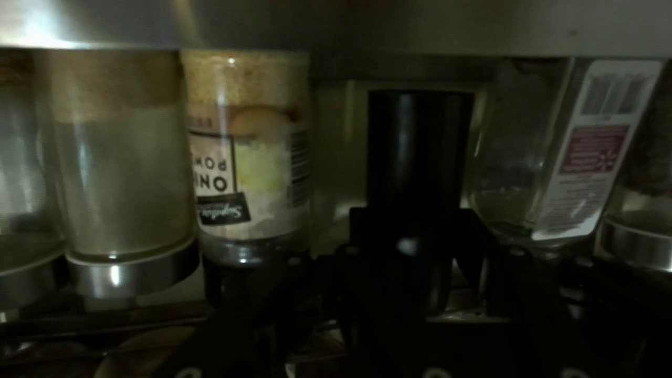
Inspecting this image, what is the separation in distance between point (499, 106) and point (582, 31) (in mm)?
60

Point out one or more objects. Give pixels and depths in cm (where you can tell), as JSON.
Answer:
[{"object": "onion powder jar", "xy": [247, 147], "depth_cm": 12.6}, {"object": "black bottle", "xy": [418, 147], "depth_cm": 13.0}, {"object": "glass jar", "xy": [515, 157]}]

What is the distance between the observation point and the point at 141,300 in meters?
0.17

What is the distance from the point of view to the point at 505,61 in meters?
0.15

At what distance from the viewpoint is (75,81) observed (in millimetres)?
114

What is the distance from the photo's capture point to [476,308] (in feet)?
0.61

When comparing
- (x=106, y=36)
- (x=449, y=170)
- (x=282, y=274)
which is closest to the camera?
(x=106, y=36)

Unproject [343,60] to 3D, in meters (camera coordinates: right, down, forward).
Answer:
(0.002, -0.055, 0.163)

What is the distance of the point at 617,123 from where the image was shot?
5.34 inches

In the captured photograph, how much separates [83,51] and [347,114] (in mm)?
98

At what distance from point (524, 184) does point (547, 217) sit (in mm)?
15

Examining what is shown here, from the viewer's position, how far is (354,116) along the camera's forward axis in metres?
0.17

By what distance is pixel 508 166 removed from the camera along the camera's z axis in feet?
0.52

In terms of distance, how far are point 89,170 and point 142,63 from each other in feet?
0.12

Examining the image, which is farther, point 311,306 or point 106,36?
point 311,306

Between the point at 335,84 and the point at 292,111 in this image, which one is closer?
the point at 292,111

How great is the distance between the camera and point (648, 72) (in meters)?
0.13

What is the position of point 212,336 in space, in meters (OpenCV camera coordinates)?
(-0.029, 0.033, 0.087)
